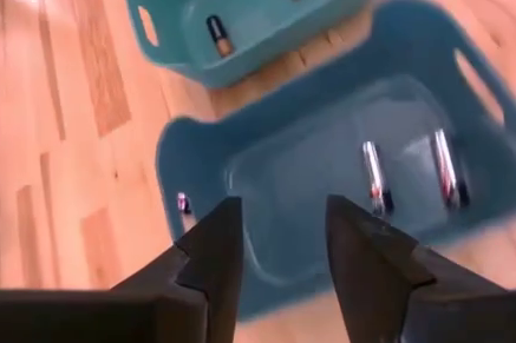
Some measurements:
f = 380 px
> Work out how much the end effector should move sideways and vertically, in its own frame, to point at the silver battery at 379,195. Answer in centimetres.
right: 8 cm, down: 7 cm
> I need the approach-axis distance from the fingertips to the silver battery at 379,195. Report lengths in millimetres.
140 mm
